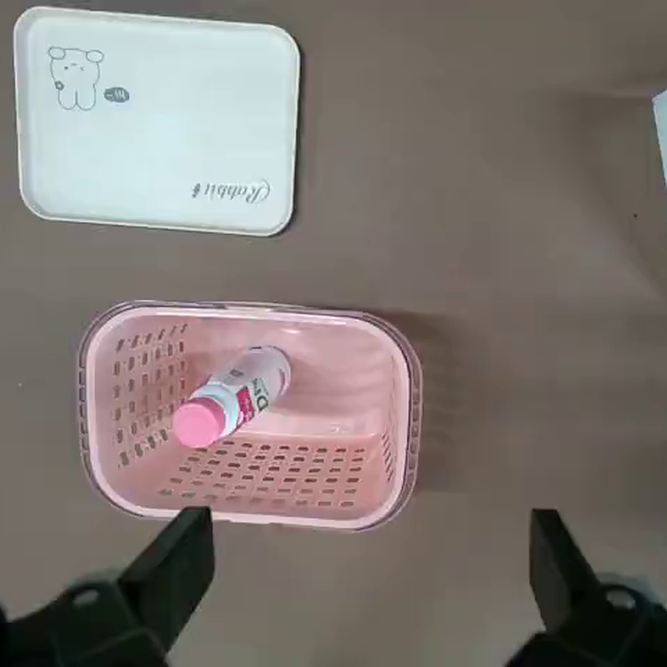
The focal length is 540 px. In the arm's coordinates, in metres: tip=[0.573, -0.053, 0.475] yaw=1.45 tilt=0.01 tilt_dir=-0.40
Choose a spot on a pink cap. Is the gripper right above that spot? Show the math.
Pink cap: at (199, 420)
Going straight down, the gripper lands at: (401, 351)
Offset right in the image ≈ -0.163 m
Offset up in the image ≈ -0.051 m
Image right, in the arm's axes = (cos(yaw), sin(yaw)) = (cos(1.45), sin(1.45)) = (0.121, 0.993)
Image up, in the arm's axes = (-sin(yaw), cos(yaw)) = (-0.993, 0.121)
Move = offset right × image right + offset up × image up = -0.163 × (0.121, 0.993) + (-0.051) × (-0.993, 0.121) = (0.031, -0.168) m
Goal = tip + move = (0.573, -0.053) + (0.031, -0.168) = (0.604, -0.221) m
Length of the move = √(0.031² + (-0.168)²) = 0.171 m
Lined up (within 0.02 m)? 0.171 ≥ 0.02, so no
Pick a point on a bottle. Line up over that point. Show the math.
Bottle: at (239, 392)
Going straight down, the gripper lands at: (401, 351)
Offset right in the image ≈ -0.145 m
Offset up in the image ≈ -0.040 m
Image right, in the arm's axes = (cos(yaw), sin(yaw)) = (cos(1.45), sin(1.45)) = (0.121, 0.993)
Image up, in the arm's axes = (-sin(yaw), cos(yaw)) = (-0.993, 0.121)
Move = offset right × image right + offset up × image up = -0.145 × (0.121, 0.993) + (-0.040) × (-0.993, 0.121) = (0.022, -0.149) m
Goal = tip + move = (0.573, -0.053) + (0.022, -0.149) = (0.595, -0.202) m
Length of the move = √(0.022² + (-0.149)²) = 0.151 m
Lined up before moving (within 0.02 m)? 0.151 ≥ 0.02, so no
